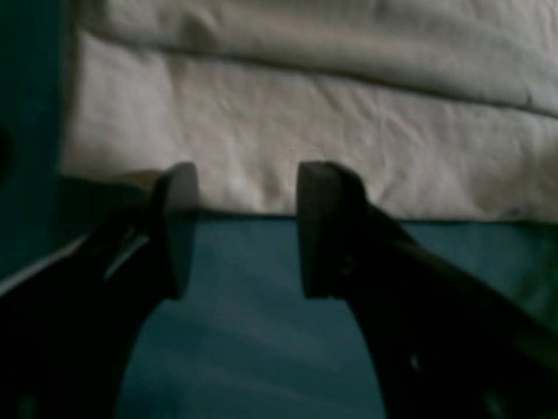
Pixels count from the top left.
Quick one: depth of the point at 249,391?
15.2cm, roughly.
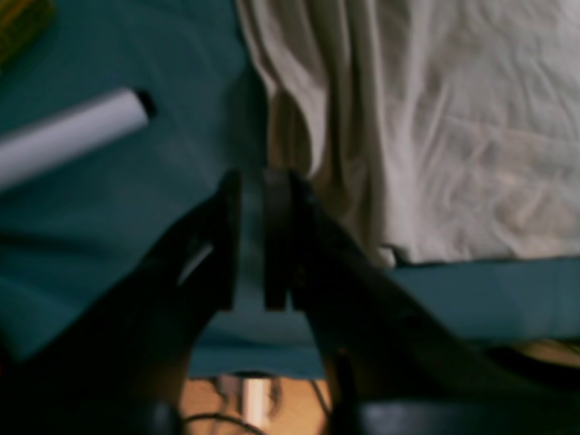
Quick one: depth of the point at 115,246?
16.0cm, roughly.
